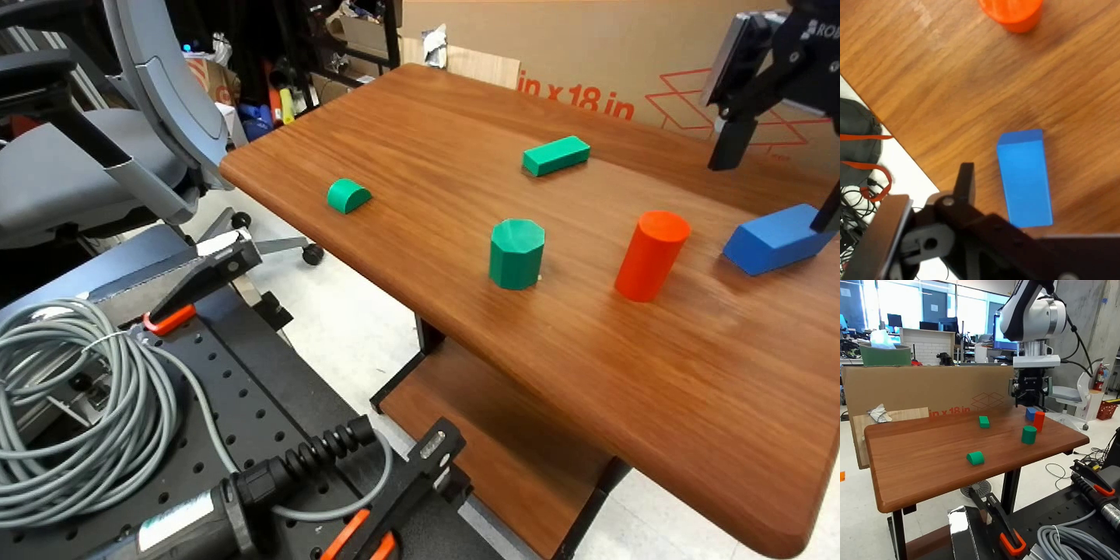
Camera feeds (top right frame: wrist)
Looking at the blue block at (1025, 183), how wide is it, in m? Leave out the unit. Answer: 0.029
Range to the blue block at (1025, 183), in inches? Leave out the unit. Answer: 7.0
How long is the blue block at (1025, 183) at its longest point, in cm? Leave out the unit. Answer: 6.4
